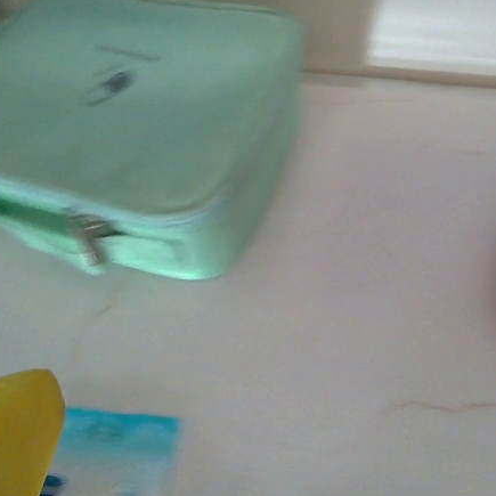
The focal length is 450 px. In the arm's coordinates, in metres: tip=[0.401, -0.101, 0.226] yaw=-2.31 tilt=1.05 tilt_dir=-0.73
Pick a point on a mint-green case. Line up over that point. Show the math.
Mint-green case: at (120, 125)
Spot straight below the gripper: (287, 481)
Gap right in the picture ≈ -0.112 m
Gap up in the picture ≈ 0.209 m
Picture right, in the arm's axes = (cos(yaw), sin(yaw)) = (cos(-2.31), sin(-2.31)) = (-0.674, -0.739)
Picture up, in the arm's axes = (-sin(yaw), cos(yaw)) = (0.739, -0.674)
Move = gap right × picture right + gap up × picture up = -0.112 × (-0.674, -0.739) + 0.209 × (0.739, -0.674) = (0.230, -0.058) m
New position = tip + move = (0.401, -0.101) + (0.230, -0.058) = (0.631, -0.159) m
Distance to move = √(0.230² + (-0.058)²) = 0.237 m
Already lined up (within 0.02 m)? 0.237 ≥ 0.02, so no
